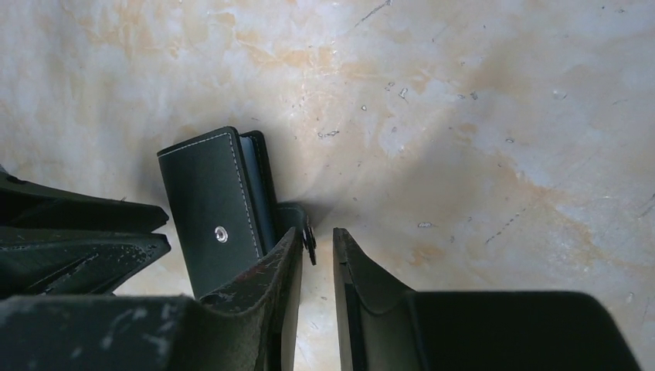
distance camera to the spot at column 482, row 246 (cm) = 14.1
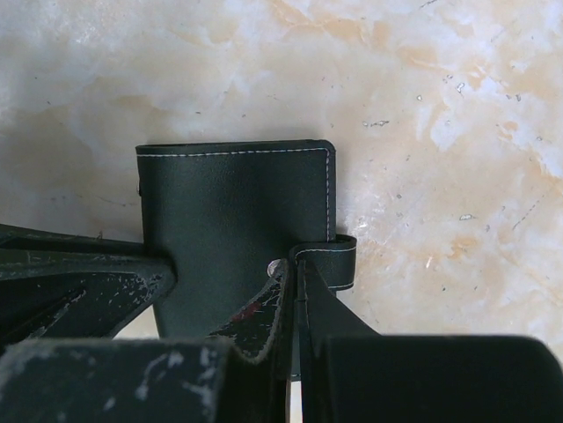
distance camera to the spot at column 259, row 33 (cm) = 15.2
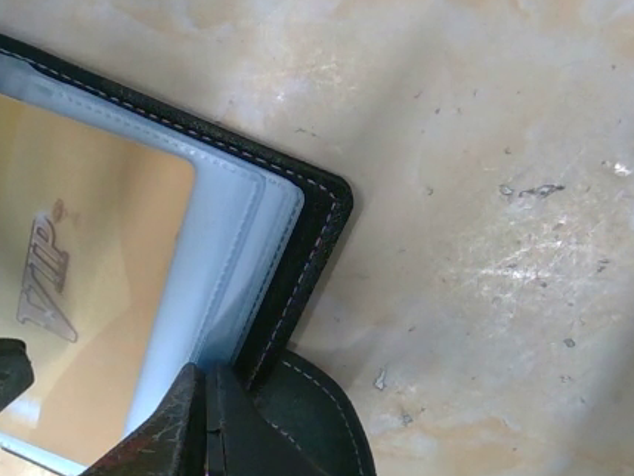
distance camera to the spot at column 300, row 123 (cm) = 13.3
